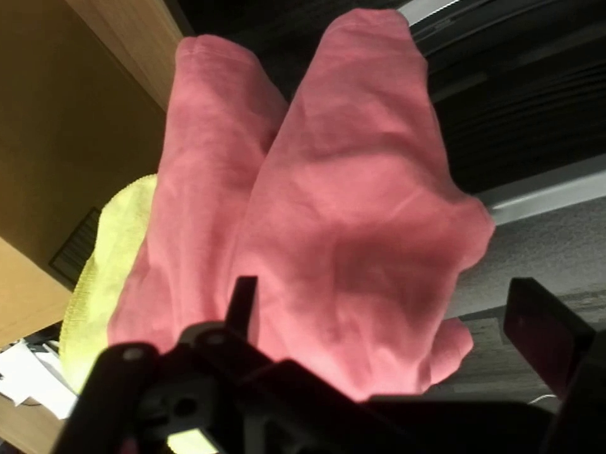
camera-to-spot at x=470, y=149 minus camera-to-spot at x=250, y=342 (cm)? Around 34.0 cm.
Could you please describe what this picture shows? A close view from a gripper camera shows crumpled pink fabric with a yellow piece of fabric partly behind it, and dark gripper parts along the bottom edge.
I'm trying to tell which is farther from the camera, the spot at x=593, y=172 or the pink garment seen at x=342, y=190. The pink garment seen at x=342, y=190.
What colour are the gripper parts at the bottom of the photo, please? Mostly black.
In this picture, how far from the camera is the spot at x=201, y=57 (cm)? Around 27.0 cm.
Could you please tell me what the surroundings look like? It appears to be an indoor spot with brown and wood-toned surfaces on the left and dark and grey surfaces on the right.
